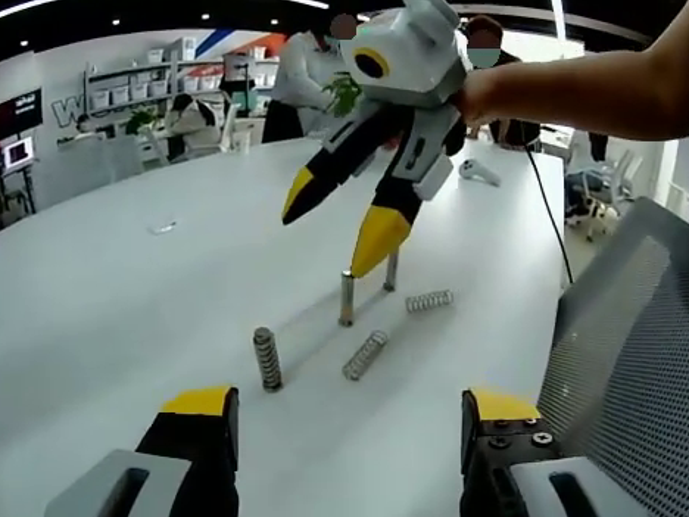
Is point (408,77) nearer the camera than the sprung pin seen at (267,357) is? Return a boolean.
true
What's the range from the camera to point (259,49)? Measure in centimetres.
471 centimetres
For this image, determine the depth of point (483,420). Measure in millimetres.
82 millimetres
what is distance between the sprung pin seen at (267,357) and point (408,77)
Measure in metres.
0.22 metres
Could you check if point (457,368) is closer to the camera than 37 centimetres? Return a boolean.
true
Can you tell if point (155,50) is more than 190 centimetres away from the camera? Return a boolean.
true
